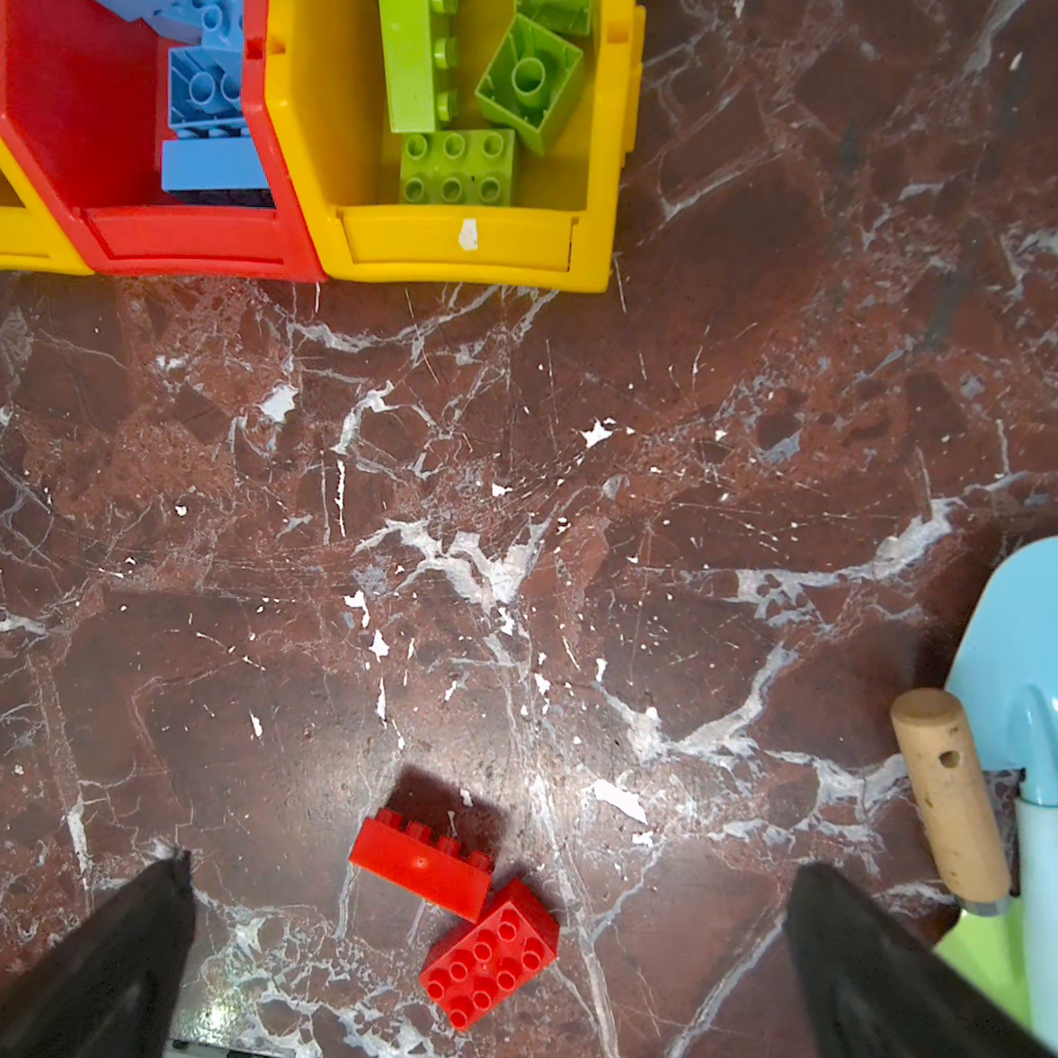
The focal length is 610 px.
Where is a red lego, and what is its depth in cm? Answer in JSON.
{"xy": [488, 956], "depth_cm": 28.1}
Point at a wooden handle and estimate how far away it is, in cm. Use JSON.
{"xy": [931, 728], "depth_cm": 21.7}
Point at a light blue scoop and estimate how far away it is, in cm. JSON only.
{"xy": [1052, 680], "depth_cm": 23.0}
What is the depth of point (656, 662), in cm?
27.3
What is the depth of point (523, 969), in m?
0.281
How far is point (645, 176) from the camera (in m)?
0.256
